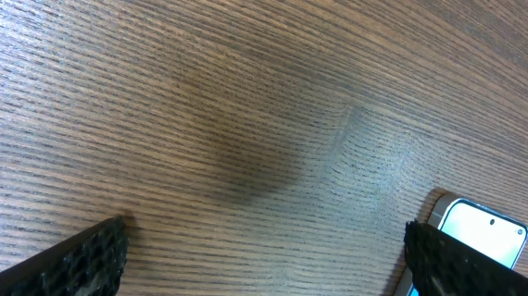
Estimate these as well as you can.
Compared with the fingertips, the phone at pixel column 479, row 231 sits off to the side by 10.9 centimetres right.
Counting only the direction the gripper points, the phone at pixel column 479, row 231 is ahead of the jaw tips by 4.6 centimetres.
